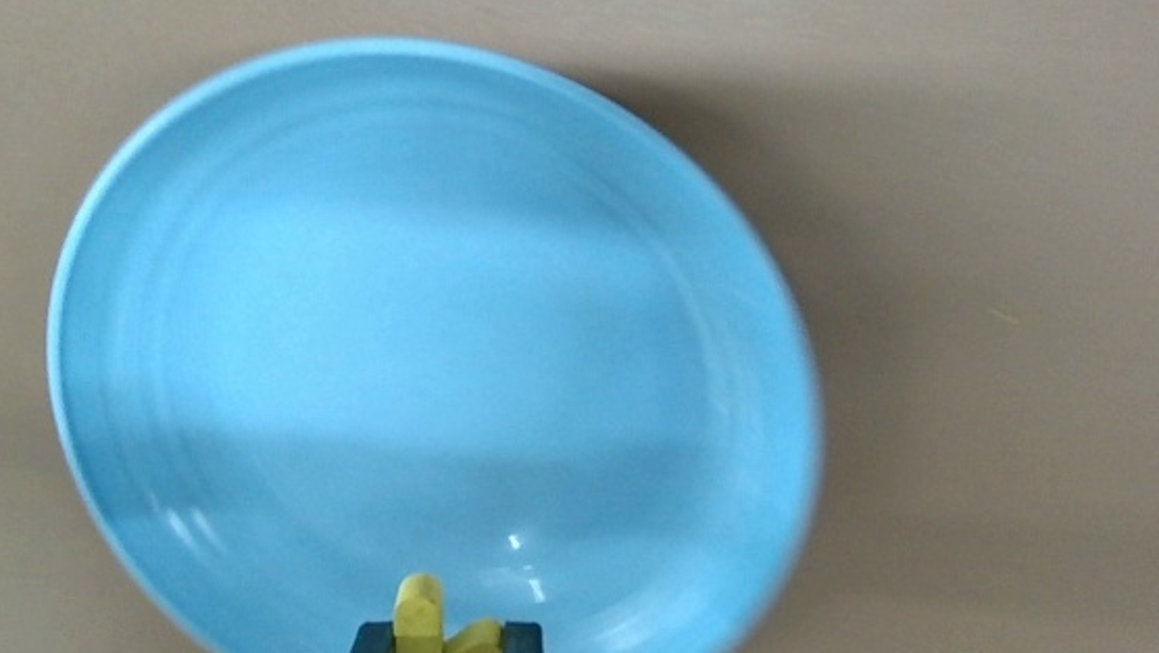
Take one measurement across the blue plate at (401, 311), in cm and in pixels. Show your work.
Real span ≈ 18.9 cm
Edges: (49, 358), (814, 388)
Apparent span = √((814 - 49)² + (388 - 358)²) = 766 px
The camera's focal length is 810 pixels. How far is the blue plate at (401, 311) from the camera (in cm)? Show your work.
Depth = focal length · real span / apparent span = 810 · 18.9 / 766 = 20.0 cm
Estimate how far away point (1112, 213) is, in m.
0.182
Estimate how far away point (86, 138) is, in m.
0.209
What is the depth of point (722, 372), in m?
0.197
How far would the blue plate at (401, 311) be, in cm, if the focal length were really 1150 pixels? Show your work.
Depth = focal length · real span / apparent span = 1150 · 18.9 / 766 = 28.4 cm
